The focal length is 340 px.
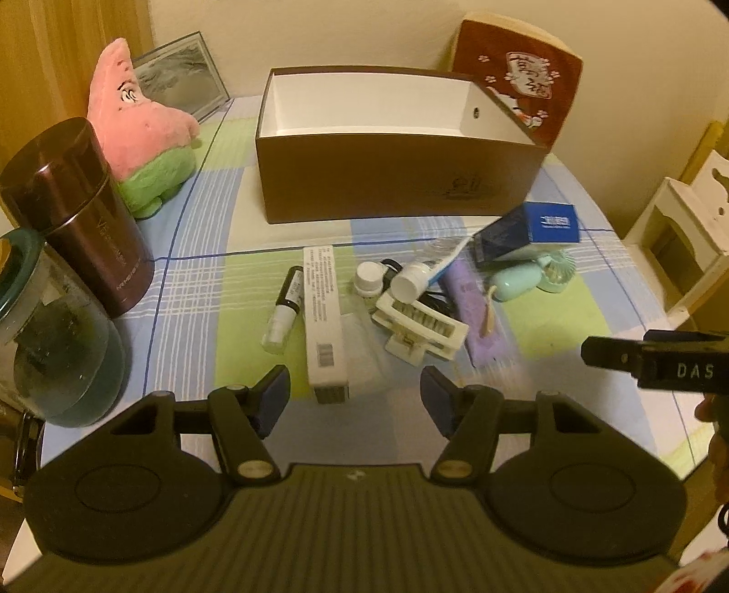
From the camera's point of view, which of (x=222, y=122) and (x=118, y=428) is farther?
(x=222, y=122)

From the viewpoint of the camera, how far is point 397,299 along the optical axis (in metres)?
0.306

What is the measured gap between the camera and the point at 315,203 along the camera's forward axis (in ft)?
1.243

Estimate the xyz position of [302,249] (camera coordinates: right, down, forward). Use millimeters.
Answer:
(-60, -45, 376)

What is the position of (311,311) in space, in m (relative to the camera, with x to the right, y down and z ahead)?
(-0.032, 0.016, 0.246)

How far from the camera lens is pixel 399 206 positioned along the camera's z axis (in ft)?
1.303

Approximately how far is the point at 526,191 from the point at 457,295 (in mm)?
197

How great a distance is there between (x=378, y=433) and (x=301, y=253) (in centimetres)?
20.9

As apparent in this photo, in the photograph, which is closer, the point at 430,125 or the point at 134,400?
the point at 134,400

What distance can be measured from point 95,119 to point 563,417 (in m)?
0.500

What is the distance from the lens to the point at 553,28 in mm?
529

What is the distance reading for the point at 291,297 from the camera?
31.0 centimetres

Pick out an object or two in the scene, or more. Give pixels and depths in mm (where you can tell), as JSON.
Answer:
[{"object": "open brown box", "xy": [392, 183], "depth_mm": 366}, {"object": "dark red canister", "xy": [78, 215], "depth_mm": 211}, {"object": "toothpaste tube", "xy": [428, 272], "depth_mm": 306}, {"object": "white clip holder", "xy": [422, 329], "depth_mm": 293}, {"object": "small dark bottle", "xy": [285, 310], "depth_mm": 303}, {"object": "glass jar", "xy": [50, 347]}]

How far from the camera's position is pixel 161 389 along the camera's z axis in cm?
26.5

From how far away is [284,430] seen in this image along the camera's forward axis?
0.844 ft

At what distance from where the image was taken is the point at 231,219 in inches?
15.61

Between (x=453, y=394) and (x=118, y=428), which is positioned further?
(x=453, y=394)

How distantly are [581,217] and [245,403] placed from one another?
56.0 cm
